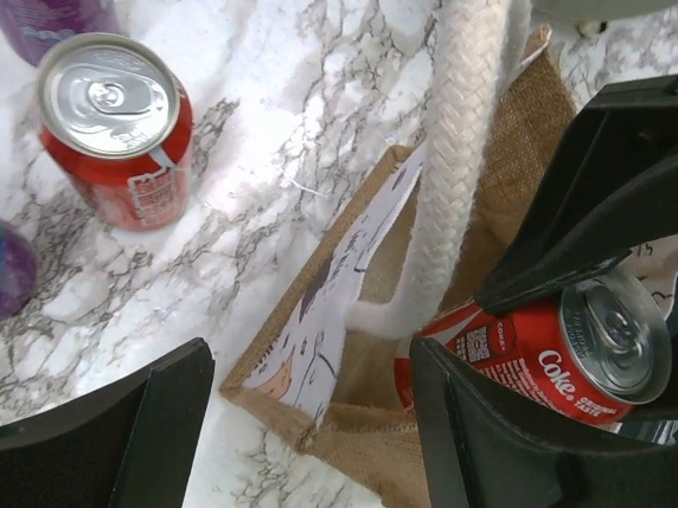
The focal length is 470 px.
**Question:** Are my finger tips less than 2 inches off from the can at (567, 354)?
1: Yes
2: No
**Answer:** 2

